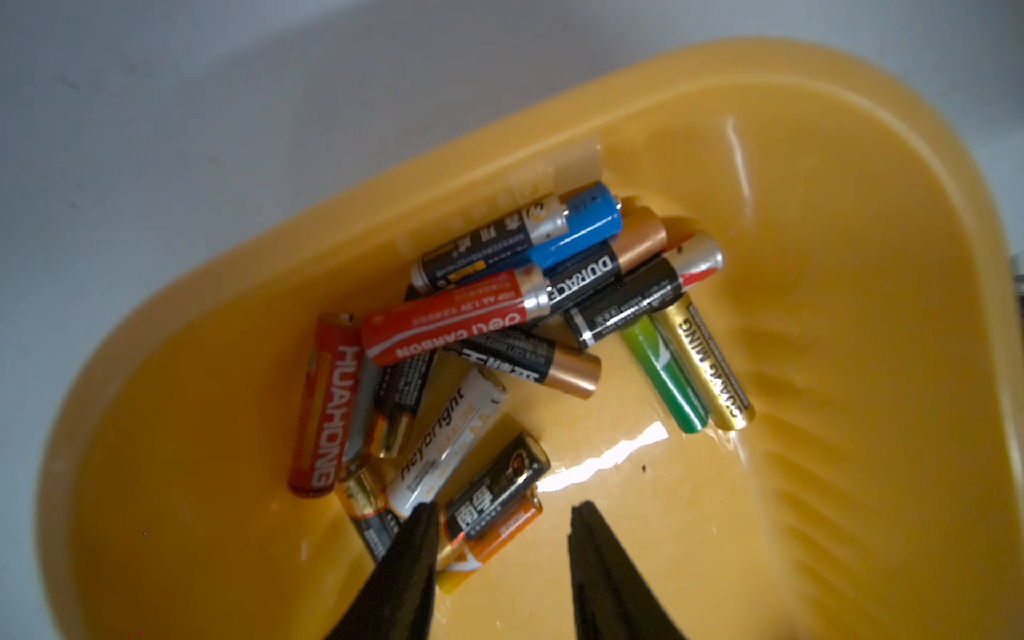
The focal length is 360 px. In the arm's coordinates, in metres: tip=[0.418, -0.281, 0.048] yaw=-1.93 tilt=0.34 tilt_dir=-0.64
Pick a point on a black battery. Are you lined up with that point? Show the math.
Black battery: at (499, 482)
Spot straight below the gripper: (503, 481)
Gap right in the picture: about -0.002 m
Gap up in the picture: about -0.001 m
Picture right, in the arm's axes = (cos(yaw), sin(yaw)) = (cos(-1.93), sin(-1.93)) = (-0.352, -0.936)
Picture up, in the arm's axes = (-sin(yaw), cos(yaw)) = (0.936, -0.352)
Move = gap right * picture right + gap up * picture up = -0.002 * (-0.352, -0.936) + (-0.001) * (0.936, -0.352) = (0.000, 0.002) m
Target = tip + move = (0.418, -0.281) + (0.000, 0.002) = (0.418, -0.279) m
Distance to move = sqrt(0.000^2 + 0.002^2) = 0.002 m
Lined up (within 0.02 m)? 0.002 < 0.02, so yes
